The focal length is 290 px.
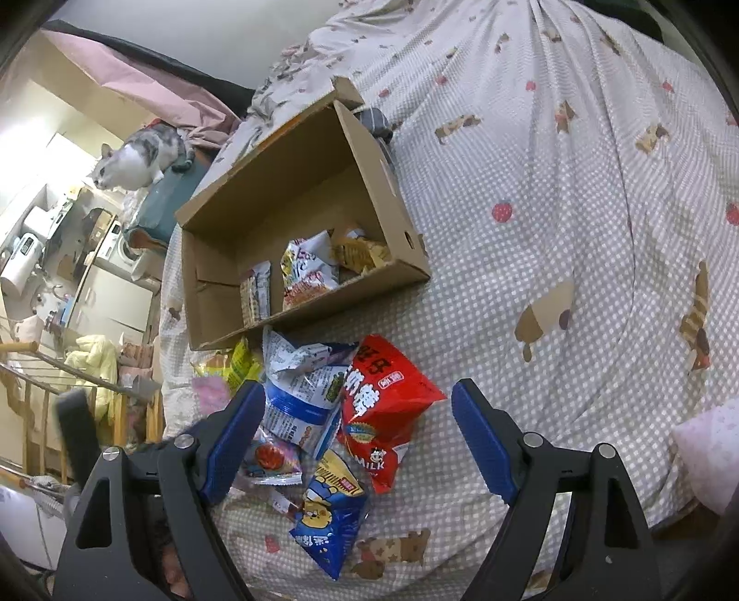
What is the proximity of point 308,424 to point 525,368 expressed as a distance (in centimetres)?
18.7

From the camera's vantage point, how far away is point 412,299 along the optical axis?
0.260 meters

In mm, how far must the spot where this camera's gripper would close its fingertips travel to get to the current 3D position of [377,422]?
66

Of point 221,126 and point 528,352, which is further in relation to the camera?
point 221,126

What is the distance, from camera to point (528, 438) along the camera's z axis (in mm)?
70

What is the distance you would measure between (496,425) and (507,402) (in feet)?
0.407

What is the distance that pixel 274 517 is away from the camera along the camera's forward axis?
23.6 cm

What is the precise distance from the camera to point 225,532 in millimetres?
244

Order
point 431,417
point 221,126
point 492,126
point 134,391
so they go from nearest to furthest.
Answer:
point 431,417, point 492,126, point 221,126, point 134,391

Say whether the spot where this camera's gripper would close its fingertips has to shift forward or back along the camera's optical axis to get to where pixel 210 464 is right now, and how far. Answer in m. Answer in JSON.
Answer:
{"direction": "back", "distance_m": 0.065}

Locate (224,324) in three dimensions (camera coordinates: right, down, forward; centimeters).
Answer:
(-18.8, 2.3, 36.8)

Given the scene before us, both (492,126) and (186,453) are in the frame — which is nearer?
(186,453)

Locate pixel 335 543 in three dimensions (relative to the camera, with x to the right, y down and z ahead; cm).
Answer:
(-1.8, 18.2, 16.4)

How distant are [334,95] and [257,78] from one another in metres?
1.240

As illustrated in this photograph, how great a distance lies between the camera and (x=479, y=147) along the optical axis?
0.275m

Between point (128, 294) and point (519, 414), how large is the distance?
2.989 metres

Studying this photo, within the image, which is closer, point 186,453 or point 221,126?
point 186,453

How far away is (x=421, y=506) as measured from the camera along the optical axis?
0.181 m

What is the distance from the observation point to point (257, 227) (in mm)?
404

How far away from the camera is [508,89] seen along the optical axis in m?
0.264

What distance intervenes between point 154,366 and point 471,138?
240.7 cm

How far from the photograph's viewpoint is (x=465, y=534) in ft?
0.474

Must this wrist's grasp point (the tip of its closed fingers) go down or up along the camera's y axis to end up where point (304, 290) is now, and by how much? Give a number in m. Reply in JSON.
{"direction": "up", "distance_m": 0.053}

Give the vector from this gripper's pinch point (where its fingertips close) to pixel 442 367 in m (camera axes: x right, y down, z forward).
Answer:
(0.068, 0.013, 0.094)

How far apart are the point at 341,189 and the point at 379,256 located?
5.01 inches

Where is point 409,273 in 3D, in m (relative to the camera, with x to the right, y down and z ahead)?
(0.042, -0.028, 0.228)

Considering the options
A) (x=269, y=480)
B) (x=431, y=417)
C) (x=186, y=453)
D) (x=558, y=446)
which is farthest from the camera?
(x=269, y=480)
